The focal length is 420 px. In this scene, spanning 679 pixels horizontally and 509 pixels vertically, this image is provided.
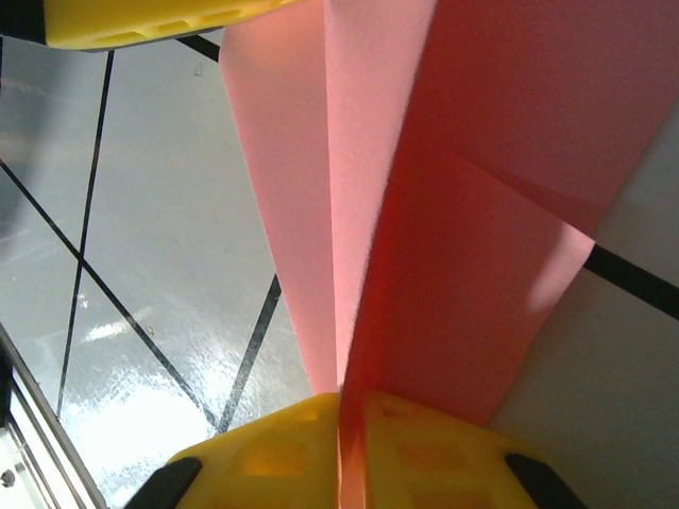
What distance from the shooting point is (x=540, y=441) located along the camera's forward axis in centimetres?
7.4

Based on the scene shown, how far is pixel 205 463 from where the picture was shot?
0.062 m

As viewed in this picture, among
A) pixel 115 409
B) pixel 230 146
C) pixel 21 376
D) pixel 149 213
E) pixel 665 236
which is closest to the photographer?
pixel 665 236

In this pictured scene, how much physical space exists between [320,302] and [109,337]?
0.114m

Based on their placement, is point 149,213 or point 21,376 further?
point 21,376

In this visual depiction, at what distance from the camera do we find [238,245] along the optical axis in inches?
4.53

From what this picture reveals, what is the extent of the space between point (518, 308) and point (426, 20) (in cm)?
5.2

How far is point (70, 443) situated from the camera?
0.207 metres

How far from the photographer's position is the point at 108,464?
0.605 ft

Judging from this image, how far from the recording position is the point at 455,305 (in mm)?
77

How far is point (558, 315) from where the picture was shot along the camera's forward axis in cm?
7.0

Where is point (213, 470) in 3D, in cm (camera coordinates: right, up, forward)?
(-1.9, -3.2, 6.1)

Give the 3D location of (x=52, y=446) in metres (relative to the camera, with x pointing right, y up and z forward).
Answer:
(-0.154, -0.103, 0.222)

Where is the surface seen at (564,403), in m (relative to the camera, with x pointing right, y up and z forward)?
(0.038, -0.025, 0.071)

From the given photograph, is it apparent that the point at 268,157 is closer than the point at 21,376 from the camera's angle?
Yes

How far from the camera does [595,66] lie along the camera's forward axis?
0.061 m

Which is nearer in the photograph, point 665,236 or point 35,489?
point 665,236

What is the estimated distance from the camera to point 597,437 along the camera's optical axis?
0.068 metres

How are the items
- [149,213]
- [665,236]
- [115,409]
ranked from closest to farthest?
[665,236] < [149,213] < [115,409]

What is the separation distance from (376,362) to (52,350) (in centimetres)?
19.4

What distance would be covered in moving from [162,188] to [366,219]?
3.12 inches

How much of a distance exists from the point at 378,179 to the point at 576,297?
0.133ft

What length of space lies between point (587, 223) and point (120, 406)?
0.588ft
